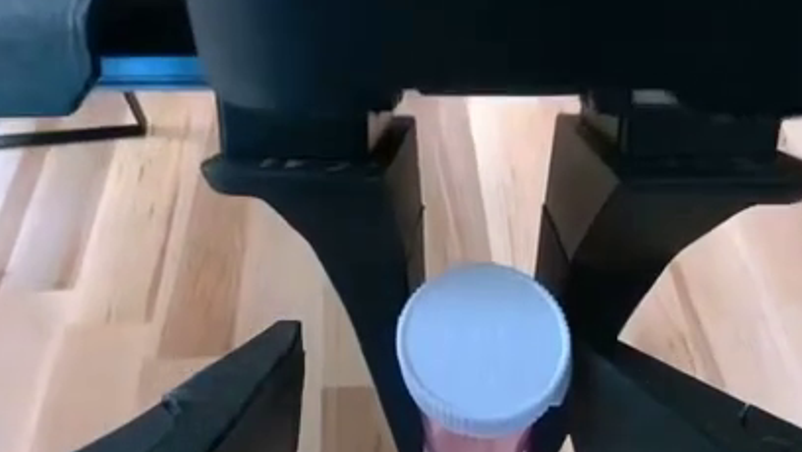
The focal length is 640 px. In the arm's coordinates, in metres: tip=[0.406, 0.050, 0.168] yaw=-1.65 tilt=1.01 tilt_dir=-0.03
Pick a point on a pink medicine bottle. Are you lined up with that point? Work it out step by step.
Pink medicine bottle: at (484, 384)
Going straight down, the gripper lands at: (444, 353)
Gap right in the image ≈ 0.005 m
Gap up in the image ≈ -0.012 m
Image right, in the arm's axes = (cos(yaw), sin(yaw)) = (cos(-1.65), sin(-1.65)) = (-0.079, -0.997)
Image up, in the arm's axes = (-sin(yaw), cos(yaw)) = (0.997, -0.079)
Move = gap right * image right + gap up * image up = 0.005 * (-0.079, -0.997) + (-0.012) * (0.997, -0.079) = (-0.012, -0.004) m
Target = tip + move = (0.406, 0.050) + (-0.012, -0.004) = (0.394, 0.046) m
Length of the move = sqrt((-0.012)^2 + (-0.004)^2) = 0.013 m
Lined up (within 0.02 m)? 0.013 < 0.02, so yes
